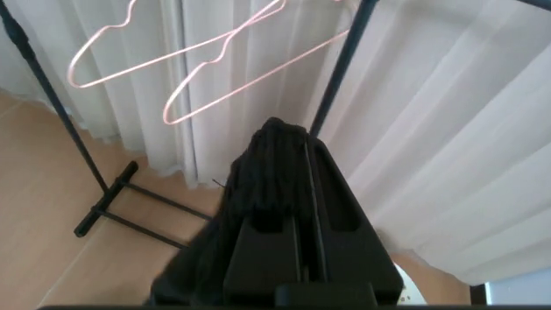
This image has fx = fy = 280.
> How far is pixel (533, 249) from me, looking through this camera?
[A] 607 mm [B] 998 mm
[B] 998 mm
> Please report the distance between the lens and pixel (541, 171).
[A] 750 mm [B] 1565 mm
[A] 750 mm
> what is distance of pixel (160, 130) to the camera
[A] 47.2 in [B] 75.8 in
[A] 47.2 in
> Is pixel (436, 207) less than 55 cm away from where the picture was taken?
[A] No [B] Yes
[A] No
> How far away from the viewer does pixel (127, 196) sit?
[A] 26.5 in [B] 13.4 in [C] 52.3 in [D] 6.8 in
[C] 52.3 in
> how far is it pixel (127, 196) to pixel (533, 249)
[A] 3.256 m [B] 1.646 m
[B] 1.646 m
